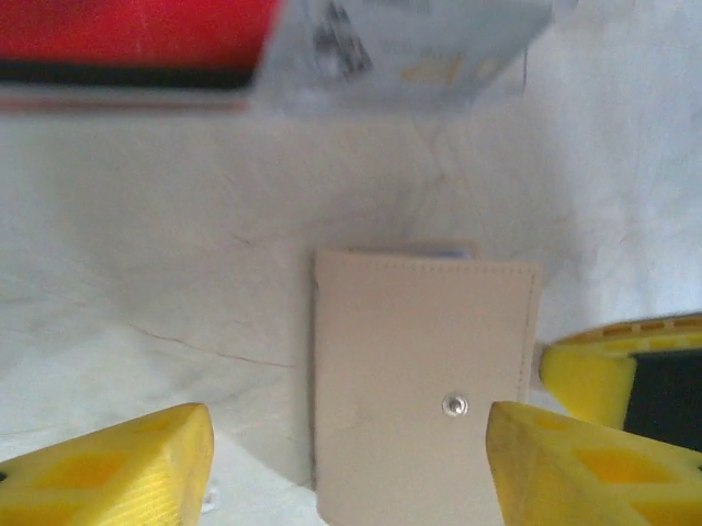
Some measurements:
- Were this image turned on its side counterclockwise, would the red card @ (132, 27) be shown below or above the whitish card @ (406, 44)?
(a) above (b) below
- b
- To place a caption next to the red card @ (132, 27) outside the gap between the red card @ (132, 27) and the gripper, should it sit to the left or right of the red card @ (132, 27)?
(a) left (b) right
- a
